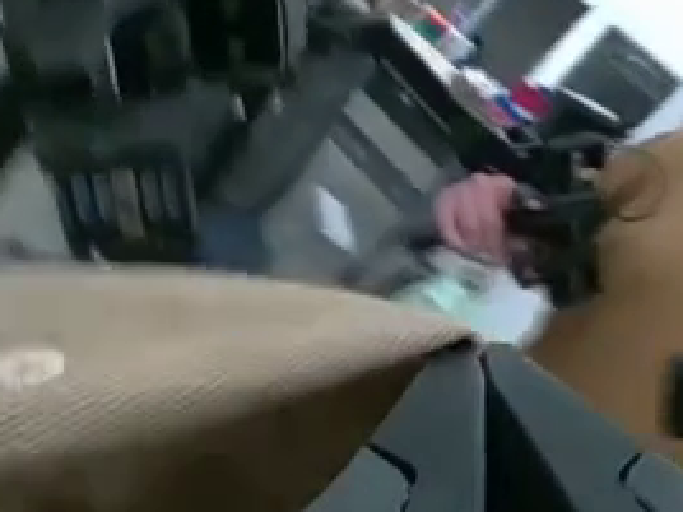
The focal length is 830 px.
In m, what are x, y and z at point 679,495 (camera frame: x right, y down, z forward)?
(0.027, 0.019, 0.064)

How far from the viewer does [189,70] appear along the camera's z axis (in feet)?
1.138

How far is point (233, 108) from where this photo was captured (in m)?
0.357

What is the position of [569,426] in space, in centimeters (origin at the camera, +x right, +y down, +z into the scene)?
(2.2, 1.6, 7.8)

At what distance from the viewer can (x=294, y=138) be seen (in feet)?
7.981

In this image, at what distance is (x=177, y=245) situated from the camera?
0.364 metres

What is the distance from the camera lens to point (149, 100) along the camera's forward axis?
0.331 m

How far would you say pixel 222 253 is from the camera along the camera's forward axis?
80.12 inches

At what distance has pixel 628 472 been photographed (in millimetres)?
68

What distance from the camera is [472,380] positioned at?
92 mm

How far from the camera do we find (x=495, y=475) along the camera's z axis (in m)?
0.088

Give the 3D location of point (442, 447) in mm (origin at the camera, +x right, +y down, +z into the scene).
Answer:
(9, 17, 74)
